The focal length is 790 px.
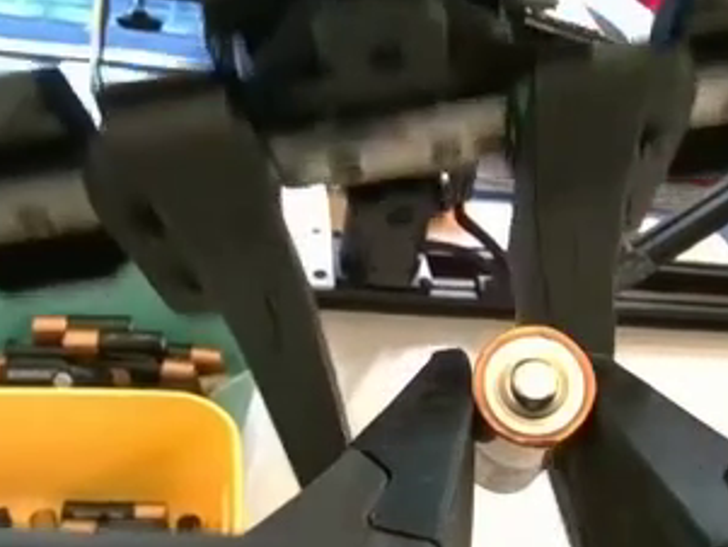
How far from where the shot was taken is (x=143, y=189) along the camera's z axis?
0.435 ft

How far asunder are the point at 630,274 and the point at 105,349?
1.099 ft

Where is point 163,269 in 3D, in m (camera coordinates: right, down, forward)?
(-0.037, -0.001, 0.151)

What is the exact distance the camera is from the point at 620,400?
0.283 feet

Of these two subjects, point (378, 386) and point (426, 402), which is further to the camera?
point (378, 386)

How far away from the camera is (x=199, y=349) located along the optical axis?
0.434 m

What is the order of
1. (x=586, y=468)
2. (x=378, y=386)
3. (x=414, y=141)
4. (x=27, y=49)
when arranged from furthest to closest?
(x=27, y=49) > (x=378, y=386) > (x=414, y=141) > (x=586, y=468)

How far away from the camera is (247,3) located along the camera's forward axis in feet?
0.468

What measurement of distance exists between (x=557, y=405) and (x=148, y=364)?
358mm

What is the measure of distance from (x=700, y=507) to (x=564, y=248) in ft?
0.240

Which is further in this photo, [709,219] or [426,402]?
[709,219]

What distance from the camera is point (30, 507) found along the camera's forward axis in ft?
1.137

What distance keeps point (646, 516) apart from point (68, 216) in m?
0.126

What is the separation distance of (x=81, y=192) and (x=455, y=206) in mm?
410

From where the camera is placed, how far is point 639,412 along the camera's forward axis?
0.270ft

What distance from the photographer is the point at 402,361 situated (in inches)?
18.96

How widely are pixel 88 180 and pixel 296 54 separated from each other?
0.043 m

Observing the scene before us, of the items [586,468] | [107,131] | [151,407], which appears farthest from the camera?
[151,407]

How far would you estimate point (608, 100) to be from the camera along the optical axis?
0.426 feet

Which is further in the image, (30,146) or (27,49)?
(27,49)

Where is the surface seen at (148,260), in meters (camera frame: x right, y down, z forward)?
(-0.039, -0.003, 0.148)

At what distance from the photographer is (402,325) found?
511 millimetres

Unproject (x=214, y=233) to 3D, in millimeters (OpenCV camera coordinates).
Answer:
(-25, -7, 133)
